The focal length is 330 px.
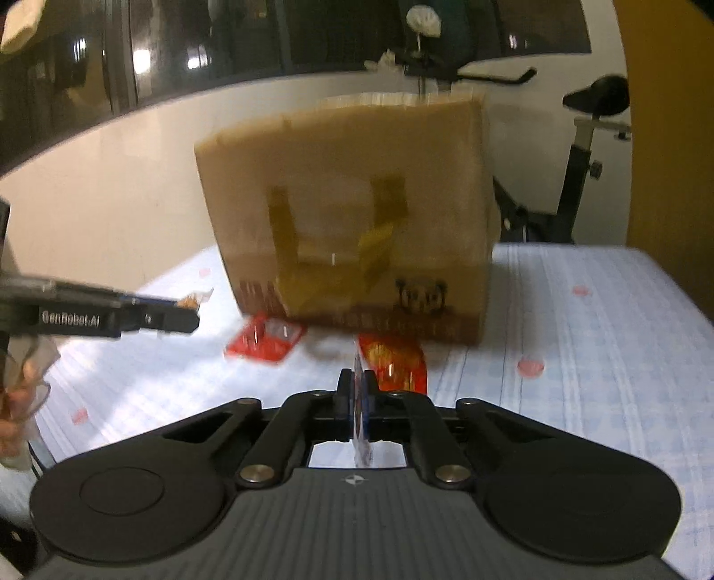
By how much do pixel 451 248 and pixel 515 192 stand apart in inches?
48.84

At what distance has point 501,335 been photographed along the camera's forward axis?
0.287 m

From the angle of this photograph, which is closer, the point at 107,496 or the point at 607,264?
the point at 107,496

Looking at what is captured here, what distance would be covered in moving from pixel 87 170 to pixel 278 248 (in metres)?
1.111

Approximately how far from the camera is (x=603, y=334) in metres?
0.253

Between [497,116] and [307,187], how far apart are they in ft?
4.164

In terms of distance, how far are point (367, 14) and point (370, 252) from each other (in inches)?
67.41

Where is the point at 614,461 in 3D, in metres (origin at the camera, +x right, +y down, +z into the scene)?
(0.054, 0.035, 0.047)

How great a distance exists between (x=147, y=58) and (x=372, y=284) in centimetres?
142.4

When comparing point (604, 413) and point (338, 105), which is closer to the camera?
point (604, 413)

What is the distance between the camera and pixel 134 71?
0.874 metres

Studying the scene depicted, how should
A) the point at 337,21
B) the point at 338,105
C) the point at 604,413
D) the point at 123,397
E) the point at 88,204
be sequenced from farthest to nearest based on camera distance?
1. the point at 337,21
2. the point at 88,204
3. the point at 123,397
4. the point at 338,105
5. the point at 604,413

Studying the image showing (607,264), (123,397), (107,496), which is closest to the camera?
(107,496)

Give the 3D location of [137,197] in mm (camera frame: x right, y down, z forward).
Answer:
(-792, -353, 967)

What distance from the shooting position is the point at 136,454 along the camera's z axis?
52mm

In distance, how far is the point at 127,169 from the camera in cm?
91.7

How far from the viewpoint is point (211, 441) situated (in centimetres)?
6.4

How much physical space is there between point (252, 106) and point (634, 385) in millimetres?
1352

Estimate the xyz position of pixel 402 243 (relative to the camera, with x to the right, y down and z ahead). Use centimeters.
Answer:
(3.5, -4.2, 25.9)

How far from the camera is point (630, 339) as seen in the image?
0.775ft

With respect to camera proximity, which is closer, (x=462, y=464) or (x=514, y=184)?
(x=462, y=464)

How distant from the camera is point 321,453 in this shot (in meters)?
0.207

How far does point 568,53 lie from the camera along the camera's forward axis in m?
0.751
